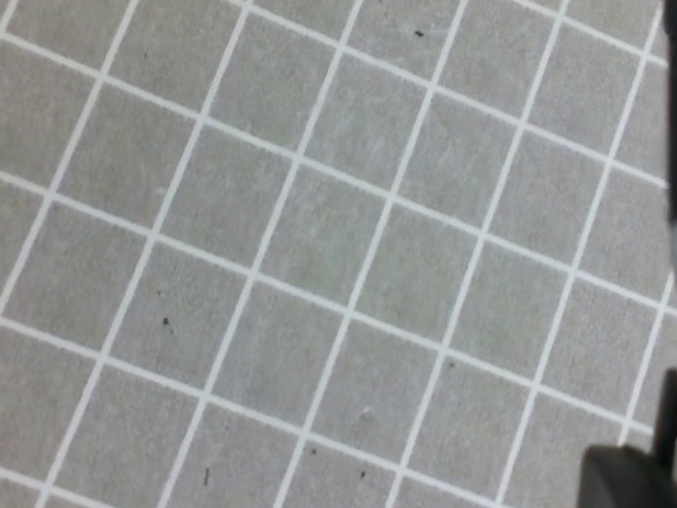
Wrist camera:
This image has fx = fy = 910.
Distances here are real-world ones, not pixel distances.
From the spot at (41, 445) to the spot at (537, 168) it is 21.1 cm.
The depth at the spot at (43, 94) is 33.2 cm.
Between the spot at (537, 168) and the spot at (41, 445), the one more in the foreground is the spot at (41, 445).
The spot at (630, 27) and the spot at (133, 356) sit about 23.9 cm from each other.
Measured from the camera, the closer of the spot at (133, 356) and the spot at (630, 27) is the spot at (133, 356).
